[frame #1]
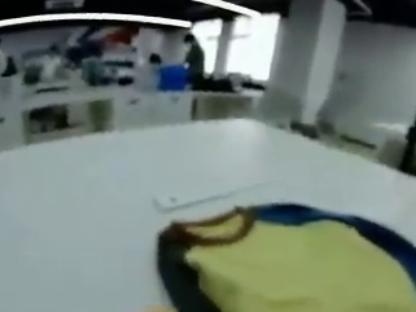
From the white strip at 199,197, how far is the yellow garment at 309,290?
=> 0.276 metres
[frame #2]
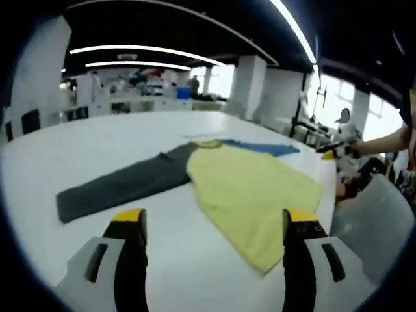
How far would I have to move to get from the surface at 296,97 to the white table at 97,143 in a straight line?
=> 5.132 metres
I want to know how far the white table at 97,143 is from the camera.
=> 0.376 metres
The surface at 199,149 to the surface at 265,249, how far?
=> 0.353 metres
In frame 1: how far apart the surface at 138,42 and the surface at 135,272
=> 6.259 metres
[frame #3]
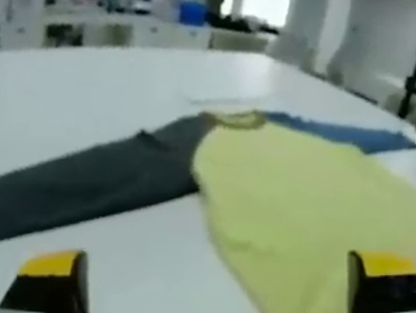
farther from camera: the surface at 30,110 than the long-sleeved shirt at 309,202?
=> yep
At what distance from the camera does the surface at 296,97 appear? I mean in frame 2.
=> 3.864 metres
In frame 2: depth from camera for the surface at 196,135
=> 0.599 metres
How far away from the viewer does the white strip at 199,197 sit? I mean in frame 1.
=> 0.498 metres
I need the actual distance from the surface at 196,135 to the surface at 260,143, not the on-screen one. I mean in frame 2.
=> 0.305 metres
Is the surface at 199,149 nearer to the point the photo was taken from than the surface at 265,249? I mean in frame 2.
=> nope
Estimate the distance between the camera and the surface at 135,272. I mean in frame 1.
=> 0.300 metres
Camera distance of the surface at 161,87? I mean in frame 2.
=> 5.151 metres
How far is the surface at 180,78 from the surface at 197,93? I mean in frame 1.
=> 0.256 metres
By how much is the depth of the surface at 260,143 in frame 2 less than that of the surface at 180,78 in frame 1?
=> 2.058 metres
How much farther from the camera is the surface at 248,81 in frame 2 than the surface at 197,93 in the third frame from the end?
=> 1.353 metres
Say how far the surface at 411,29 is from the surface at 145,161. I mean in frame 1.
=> 4.959 metres
